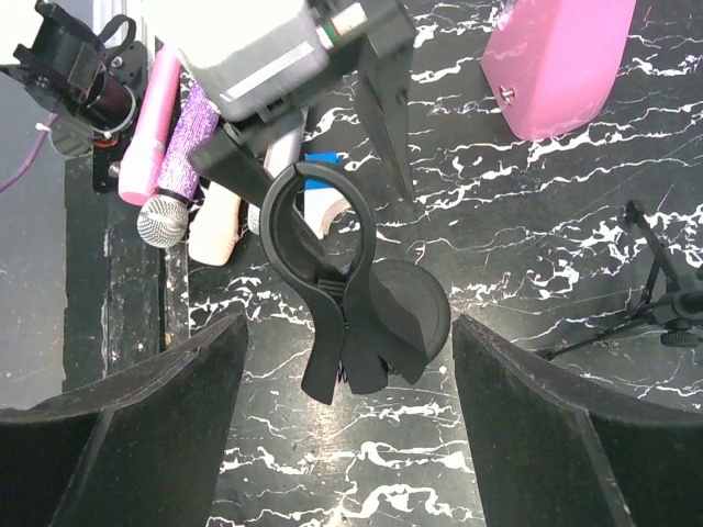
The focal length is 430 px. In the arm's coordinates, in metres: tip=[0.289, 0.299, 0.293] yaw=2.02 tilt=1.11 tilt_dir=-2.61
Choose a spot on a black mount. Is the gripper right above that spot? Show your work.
Black mount: pixel (677, 312)
Spot straight below the gripper: (361, 333)
Error right in the image ≈ 0.201 m
Error up in the image ≈ 0.025 m
Image right, in the arm's axes = (cos(yaw), sin(yaw)) = (cos(2.02), sin(2.02)) = (-0.434, 0.901)
Image up, in the arm's axes = (-sin(yaw), cos(yaw)) = (-0.901, -0.434)
Move = error right × image right + error up × image up = 0.201 × (-0.434, 0.901) + 0.025 × (-0.901, -0.434) = (-0.110, 0.170) m
New position = tip + move = (0.289, 0.299) + (-0.110, 0.170) = (0.179, 0.469) m
Length of the move = √((-0.110)² + 0.170²) = 0.202 m
Lined up (within 0.02 m)? 0.202 ≥ 0.02, so no
